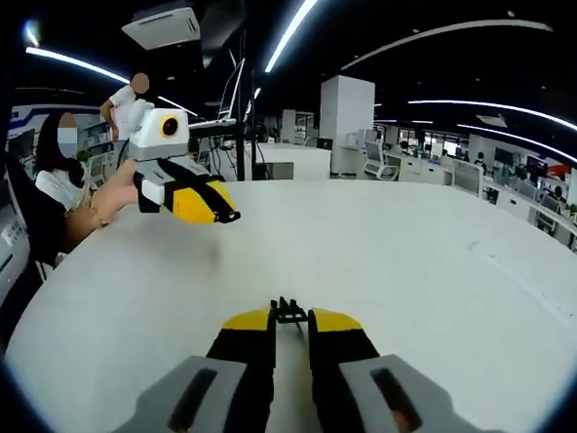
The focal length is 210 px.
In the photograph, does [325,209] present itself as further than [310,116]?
No

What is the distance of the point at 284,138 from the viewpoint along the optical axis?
551.9cm

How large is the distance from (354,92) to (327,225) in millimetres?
4907

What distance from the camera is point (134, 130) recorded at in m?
0.203

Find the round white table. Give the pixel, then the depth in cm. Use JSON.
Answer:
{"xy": [433, 281], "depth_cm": 16.7}

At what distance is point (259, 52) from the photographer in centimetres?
308.5

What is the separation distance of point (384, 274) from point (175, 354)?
0.195 m

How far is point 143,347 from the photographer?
0.310 feet

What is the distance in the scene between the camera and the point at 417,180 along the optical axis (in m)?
2.343

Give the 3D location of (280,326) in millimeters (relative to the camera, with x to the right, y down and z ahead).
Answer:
(-6, 76, 129)

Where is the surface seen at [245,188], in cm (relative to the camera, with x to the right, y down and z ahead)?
(-10.0, -6.4, 46.6)

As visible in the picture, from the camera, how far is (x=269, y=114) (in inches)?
204.41

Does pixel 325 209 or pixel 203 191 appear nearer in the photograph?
pixel 203 191

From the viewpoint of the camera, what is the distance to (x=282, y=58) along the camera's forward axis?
11.402ft

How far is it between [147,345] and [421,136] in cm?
619.7

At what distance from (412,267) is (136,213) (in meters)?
0.451

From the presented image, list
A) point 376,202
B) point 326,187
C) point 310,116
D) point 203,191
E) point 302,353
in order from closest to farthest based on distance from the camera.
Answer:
point 302,353 → point 203,191 → point 376,202 → point 326,187 → point 310,116

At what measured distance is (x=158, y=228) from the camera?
26.4 cm

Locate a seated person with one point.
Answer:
(53, 188)
